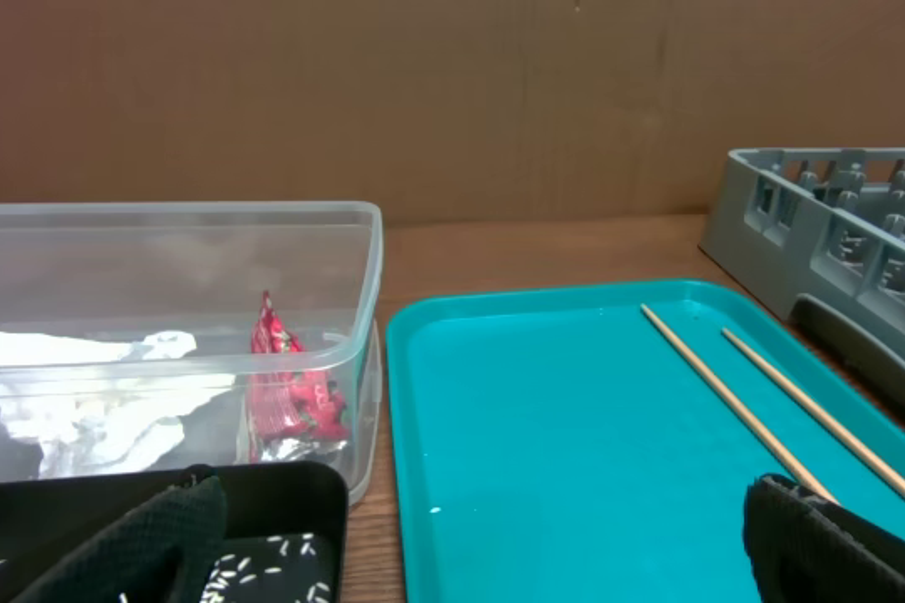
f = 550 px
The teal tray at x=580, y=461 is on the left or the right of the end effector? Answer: Right, no doubt.
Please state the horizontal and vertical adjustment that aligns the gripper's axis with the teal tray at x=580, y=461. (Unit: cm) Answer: The gripper should go 5.5 cm right and 15.0 cm down.
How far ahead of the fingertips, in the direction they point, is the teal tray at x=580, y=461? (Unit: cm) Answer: 17.4 cm forward.
